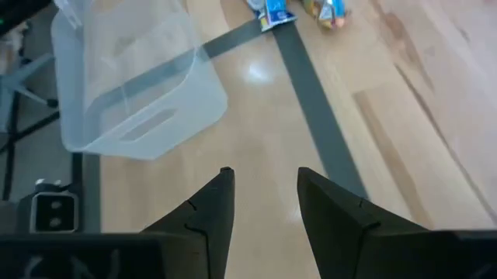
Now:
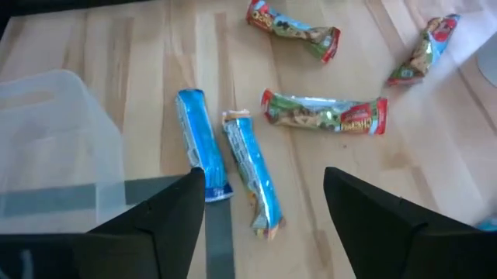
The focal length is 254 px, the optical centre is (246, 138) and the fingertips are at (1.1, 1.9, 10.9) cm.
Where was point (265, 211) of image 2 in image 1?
[328, 1]
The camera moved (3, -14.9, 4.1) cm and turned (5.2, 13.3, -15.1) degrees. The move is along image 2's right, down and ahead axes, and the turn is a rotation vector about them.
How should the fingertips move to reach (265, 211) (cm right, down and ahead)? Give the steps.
Same point in image 1: (328, 1)
Lens distortion: small
Without the rotation = (328, 1) rotated by (-5.2, -13.3, 15.1) degrees = (292, 52)
Parallax in y = 52 - 211 = -159 px
Pixels from centre = 52 - 138 = -86 px
Depth = (focal length · move down - pixels from centre · move ahead) / parallax = (254 · (-14.9) - (-86) · 4.1) / (-159) = (-3784.6 - (-352.6)) / (-159) = -3432 / (-159) = 21.6 cm
Right of the camera = (x - centre x) · depth / focal length = (265 - 246) · 21.6 / 254 = 1.6 cm
Down from the camera = (y - centre y) · depth / focal length = (211 - 138) · 21.6 / 254 = 6.2 cm
Offset = (right, down, depth) - fingertips = (1.6, 6.2, 21.6) - (1.1, 1.9, 10.9) = (0.5, 4.3, 10.7) cm
If I closed now, would that point be between the fingertips? no
